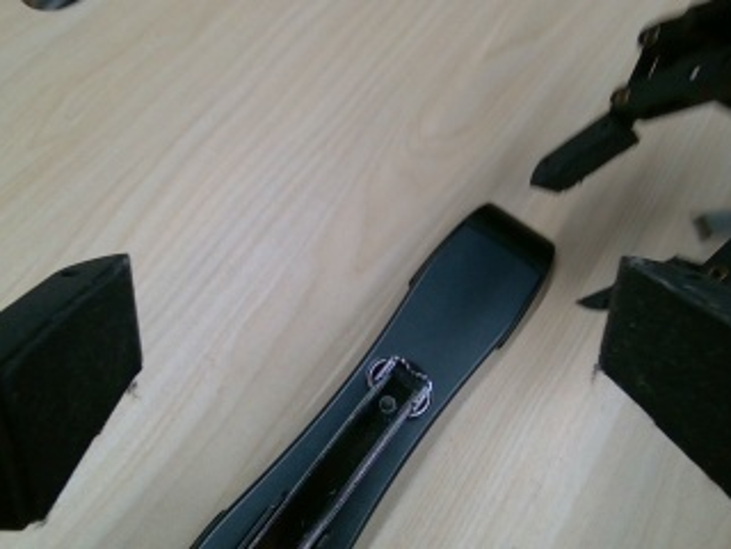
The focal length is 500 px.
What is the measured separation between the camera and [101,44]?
0.292m

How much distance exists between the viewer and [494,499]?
0.212 m

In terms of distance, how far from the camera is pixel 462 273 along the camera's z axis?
233 millimetres

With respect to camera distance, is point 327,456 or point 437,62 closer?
point 327,456

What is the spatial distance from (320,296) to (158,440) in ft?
0.319

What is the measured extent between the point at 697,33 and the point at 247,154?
20.6 cm

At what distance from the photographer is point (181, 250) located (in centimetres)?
24.5

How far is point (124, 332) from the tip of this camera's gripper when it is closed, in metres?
0.054

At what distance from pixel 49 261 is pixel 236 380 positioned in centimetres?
11.5

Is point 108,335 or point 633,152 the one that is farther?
point 633,152

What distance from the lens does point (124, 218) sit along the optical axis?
25.0cm

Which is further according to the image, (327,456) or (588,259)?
(588,259)

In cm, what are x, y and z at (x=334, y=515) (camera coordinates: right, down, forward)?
(-1.2, 9.2, 18.9)

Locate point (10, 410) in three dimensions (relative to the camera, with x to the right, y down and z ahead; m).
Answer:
(-0.044, 0.017, 0.058)

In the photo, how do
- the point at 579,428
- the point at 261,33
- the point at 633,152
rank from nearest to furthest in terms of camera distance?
the point at 579,428
the point at 633,152
the point at 261,33

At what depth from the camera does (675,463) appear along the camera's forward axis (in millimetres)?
222

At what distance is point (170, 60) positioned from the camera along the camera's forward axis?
289 mm

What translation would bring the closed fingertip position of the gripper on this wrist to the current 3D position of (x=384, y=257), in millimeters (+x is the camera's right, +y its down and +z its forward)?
(6, -11, 138)

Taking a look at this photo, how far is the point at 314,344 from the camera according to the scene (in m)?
0.232

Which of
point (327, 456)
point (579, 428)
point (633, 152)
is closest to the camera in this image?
point (327, 456)

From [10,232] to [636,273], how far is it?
0.912 ft

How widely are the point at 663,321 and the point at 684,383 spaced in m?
0.010

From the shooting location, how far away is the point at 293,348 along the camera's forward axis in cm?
23.0

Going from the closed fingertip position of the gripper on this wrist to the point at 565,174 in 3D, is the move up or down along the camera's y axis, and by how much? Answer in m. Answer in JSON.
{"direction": "up", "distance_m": 0.045}

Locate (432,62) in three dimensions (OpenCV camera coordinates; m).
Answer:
(0.040, -0.126, 0.298)

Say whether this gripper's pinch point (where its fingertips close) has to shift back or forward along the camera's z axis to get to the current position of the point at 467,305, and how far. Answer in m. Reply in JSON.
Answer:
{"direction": "forward", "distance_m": 0.116}

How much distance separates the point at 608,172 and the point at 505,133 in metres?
0.058
